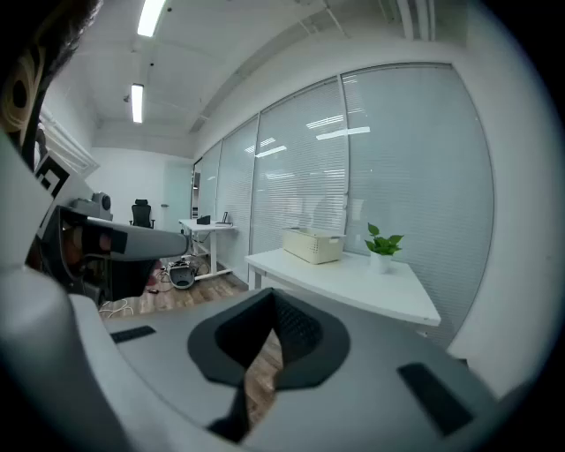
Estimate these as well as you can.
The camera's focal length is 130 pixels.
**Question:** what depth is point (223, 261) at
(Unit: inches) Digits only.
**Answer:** 85.7

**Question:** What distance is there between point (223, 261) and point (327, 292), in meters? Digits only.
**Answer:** 2.137

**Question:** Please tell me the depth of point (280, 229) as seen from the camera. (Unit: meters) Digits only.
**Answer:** 1.345

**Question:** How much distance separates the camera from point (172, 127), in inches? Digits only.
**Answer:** 106.6

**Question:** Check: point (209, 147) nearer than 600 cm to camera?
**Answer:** Yes

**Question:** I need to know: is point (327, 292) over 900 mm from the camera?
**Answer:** No

